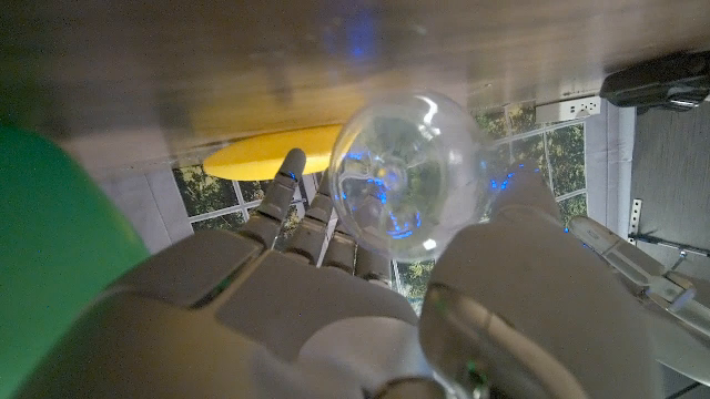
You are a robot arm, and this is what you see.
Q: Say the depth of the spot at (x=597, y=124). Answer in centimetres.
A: 74.3 centimetres.
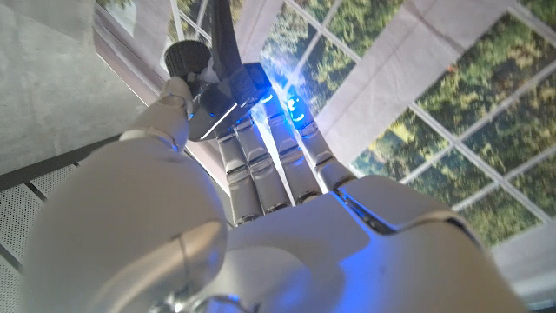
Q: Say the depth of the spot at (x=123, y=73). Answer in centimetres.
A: 79.5 centimetres.
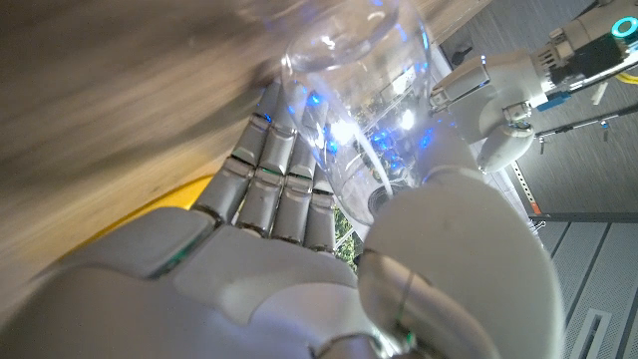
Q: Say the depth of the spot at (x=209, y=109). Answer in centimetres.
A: 9.5 centimetres.
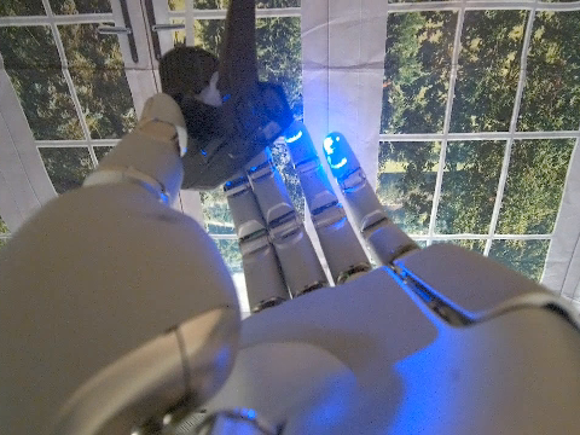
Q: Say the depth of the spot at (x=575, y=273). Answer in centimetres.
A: 55.2 centimetres.
